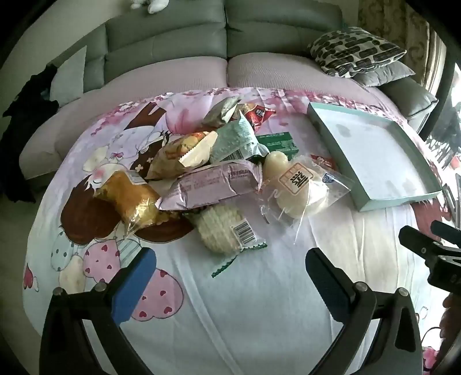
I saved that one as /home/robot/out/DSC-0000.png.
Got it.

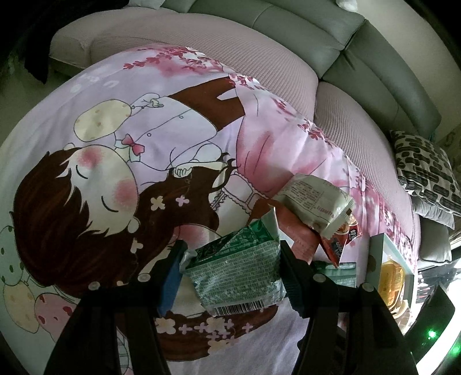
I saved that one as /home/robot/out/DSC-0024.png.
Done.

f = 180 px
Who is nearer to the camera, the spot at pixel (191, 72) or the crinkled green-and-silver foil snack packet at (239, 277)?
The crinkled green-and-silver foil snack packet at (239, 277).

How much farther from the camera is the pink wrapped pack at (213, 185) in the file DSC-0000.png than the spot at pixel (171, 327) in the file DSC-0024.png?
55 millimetres.

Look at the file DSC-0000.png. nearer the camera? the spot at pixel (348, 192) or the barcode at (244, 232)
The barcode at (244, 232).

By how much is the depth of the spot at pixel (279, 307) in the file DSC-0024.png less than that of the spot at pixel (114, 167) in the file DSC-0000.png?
101 millimetres.

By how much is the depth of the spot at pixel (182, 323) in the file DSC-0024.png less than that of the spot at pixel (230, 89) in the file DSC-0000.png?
269 millimetres.

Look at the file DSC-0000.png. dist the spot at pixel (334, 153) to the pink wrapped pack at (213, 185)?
200 millimetres.

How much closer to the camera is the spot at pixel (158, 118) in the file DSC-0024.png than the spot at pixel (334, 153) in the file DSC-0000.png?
72 millimetres.

